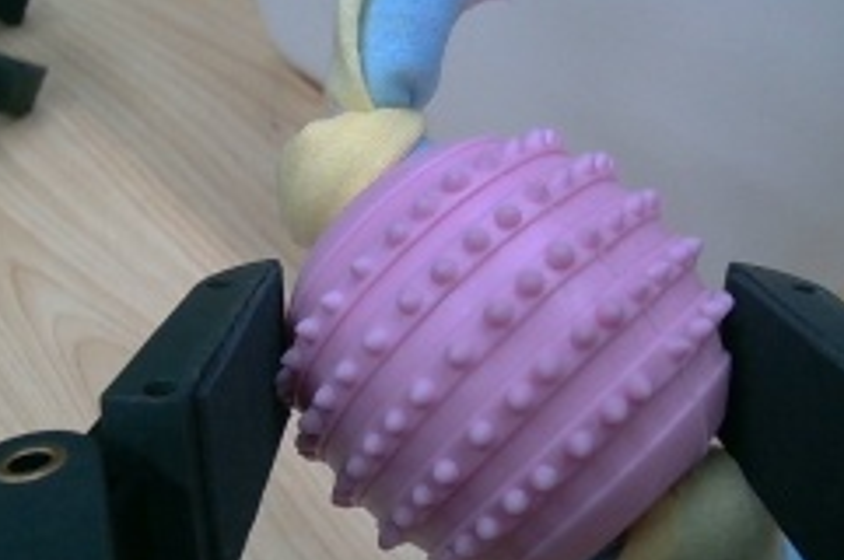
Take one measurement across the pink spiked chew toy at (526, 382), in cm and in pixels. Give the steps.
Actual size ≈ 4.7 cm
Edge pixels: (358, 202), (645, 509)
Size in pixels = √((645 − 358)² + (509 − 202)²) = 420 px
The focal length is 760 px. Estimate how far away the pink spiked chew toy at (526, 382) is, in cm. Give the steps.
Distance from the camera = focal length × actual size / size in pixels = 760 × 4.7 / 420 = 8.5 cm
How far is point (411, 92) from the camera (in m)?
0.101
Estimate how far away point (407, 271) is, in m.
0.083
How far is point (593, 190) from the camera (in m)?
0.088
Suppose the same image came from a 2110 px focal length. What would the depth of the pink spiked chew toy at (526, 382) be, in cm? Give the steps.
Distance from the camera = focal length × actual size / size in pixels = 2110 × 4.7 / 420 = 23.6 cm
